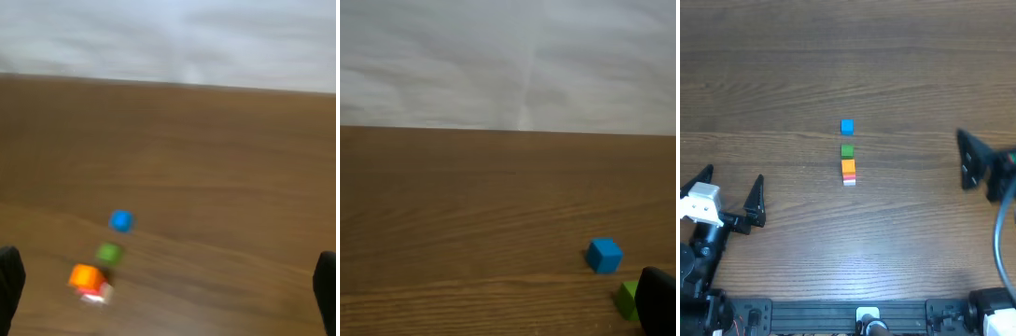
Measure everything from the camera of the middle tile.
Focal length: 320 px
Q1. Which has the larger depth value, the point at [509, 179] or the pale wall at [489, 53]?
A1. the pale wall at [489, 53]

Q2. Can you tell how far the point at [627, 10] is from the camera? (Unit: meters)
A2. around 0.622 meters

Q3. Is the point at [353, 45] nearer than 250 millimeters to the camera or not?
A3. no

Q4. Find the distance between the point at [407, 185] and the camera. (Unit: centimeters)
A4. around 44.1 centimeters

